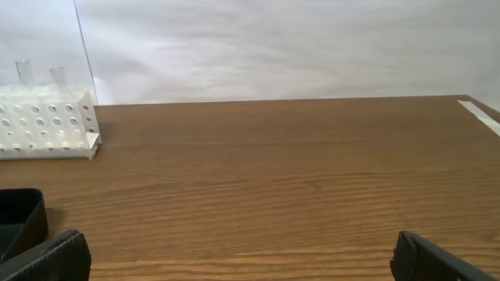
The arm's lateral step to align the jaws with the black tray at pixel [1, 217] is 26.5 cm left.
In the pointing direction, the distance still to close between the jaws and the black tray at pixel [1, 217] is 15.2 cm.
